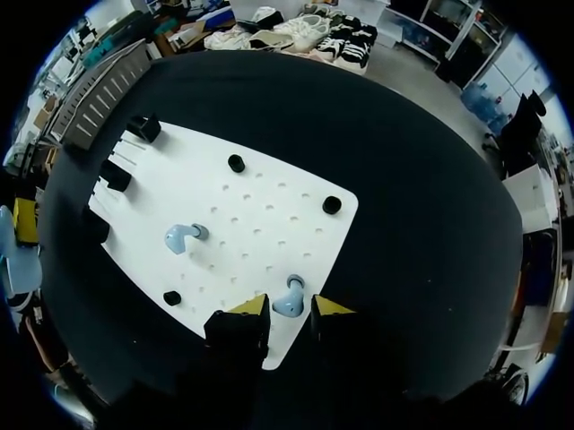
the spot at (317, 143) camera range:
15.8 cm
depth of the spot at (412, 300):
13.4 cm
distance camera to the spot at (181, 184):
14.3 cm
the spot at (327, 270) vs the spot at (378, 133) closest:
the spot at (327, 270)
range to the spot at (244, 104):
16.7 cm
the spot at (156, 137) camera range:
14.9 cm
